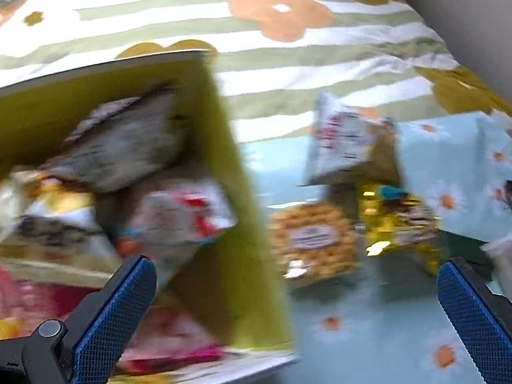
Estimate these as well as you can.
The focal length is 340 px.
[INFO] the chip bag at (353, 148) - width: 88 millimetres
[INFO] the chip bag at (353, 148) camera distance: 342 millimetres
